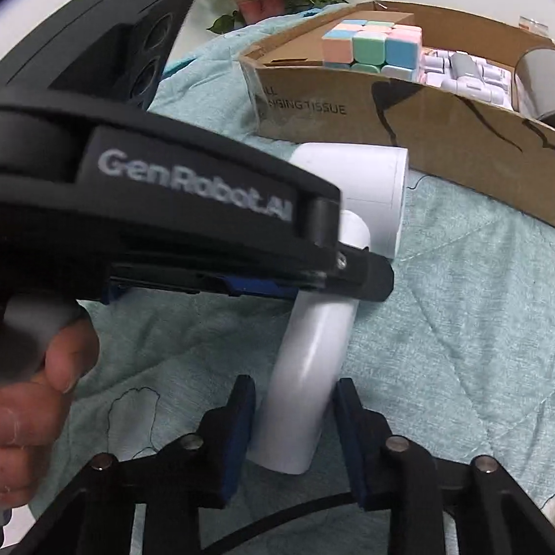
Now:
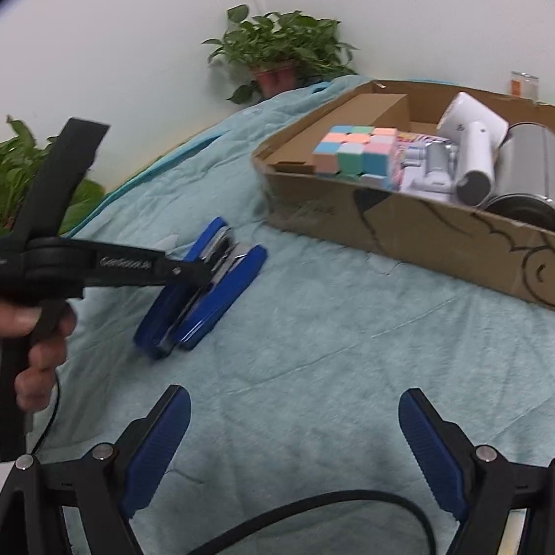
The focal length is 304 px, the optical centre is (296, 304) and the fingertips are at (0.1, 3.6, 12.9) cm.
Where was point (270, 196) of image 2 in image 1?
[263, 99]
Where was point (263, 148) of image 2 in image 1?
[254, 49]
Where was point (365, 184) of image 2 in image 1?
[388, 75]
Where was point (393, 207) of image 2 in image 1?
[424, 106]
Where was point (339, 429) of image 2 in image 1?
[371, 386]
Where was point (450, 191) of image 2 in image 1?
[488, 98]
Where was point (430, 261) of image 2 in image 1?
[464, 177]
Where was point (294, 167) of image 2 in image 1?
[294, 62]
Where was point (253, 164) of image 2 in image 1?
[242, 65]
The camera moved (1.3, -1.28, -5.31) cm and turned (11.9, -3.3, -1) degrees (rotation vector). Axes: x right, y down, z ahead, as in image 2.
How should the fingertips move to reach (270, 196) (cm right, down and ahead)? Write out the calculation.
In image 1: (263, 99)
Lens distortion: too large to triangulate
Depth ≈ 28.1 cm
Right of the camera ≈ -2.4 cm
Down from the camera ≈ -10.5 cm
From the fingertips = (right, down, depth) - fingertips = (-2.4, -10.5, 28.1) - (0.1, 3.6, 12.9) = (-2.5, -14.1, 15.2) cm
Would the fingertips close on that exact spot? no
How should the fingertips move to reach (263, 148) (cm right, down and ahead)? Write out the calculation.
In image 1: (254, 49)
Lens distortion: too large to triangulate
Depth ≈ 29.3 cm
Right of the camera ≈ -3.4 cm
Down from the camera ≈ -16.7 cm
From the fingertips = (right, down, depth) - fingertips = (-3.4, -16.7, 29.3) - (0.1, 3.6, 12.9) = (-3.5, -20.3, 16.4) cm
Would the fingertips close on that exact spot? no
